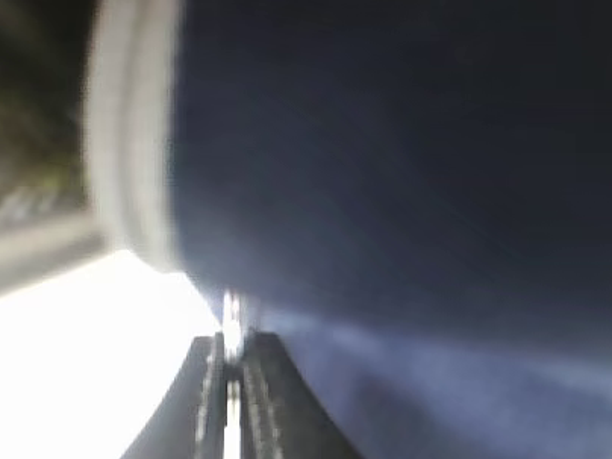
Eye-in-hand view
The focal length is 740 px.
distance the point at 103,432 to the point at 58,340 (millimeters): 29
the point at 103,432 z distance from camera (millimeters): 181
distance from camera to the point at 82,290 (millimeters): 196
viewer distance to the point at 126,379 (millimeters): 184
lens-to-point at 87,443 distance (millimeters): 181
